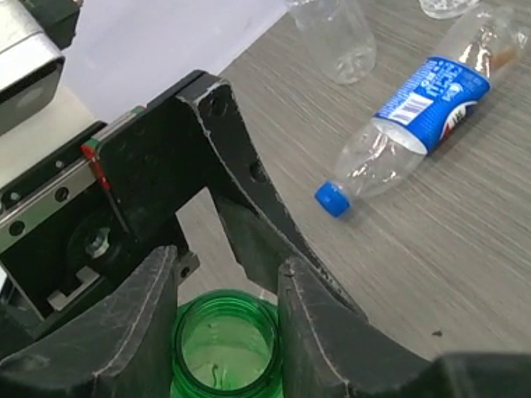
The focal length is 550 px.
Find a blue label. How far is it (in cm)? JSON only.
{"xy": [429, 104], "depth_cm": 46.5}
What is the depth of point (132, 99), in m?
0.755
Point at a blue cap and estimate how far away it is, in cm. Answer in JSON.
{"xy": [330, 197], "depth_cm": 48.3}
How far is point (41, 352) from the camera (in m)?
0.078
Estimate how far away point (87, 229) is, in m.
0.217
